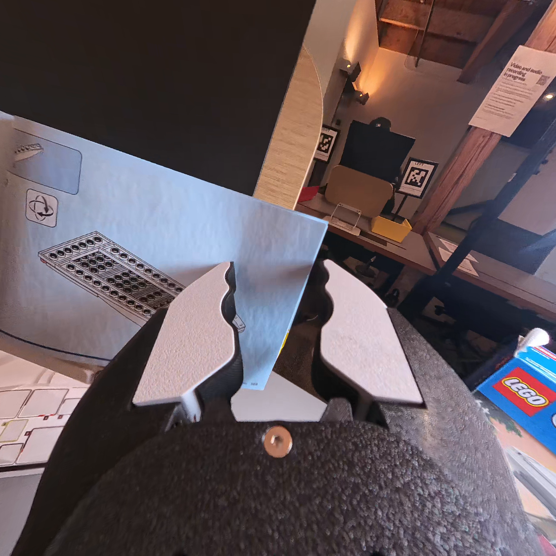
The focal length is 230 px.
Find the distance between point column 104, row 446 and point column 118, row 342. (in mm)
As the crow flies, point column 104, row 446 to point column 118, row 342 is 102 millimeters.
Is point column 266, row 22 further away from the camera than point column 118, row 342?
No
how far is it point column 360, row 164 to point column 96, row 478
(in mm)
Straight-line distance, point column 360, row 164 to point column 96, row 478: 1392 millimeters.
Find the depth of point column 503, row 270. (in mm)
The picture puts point column 503, row 270 at a depth of 1464 millimeters.
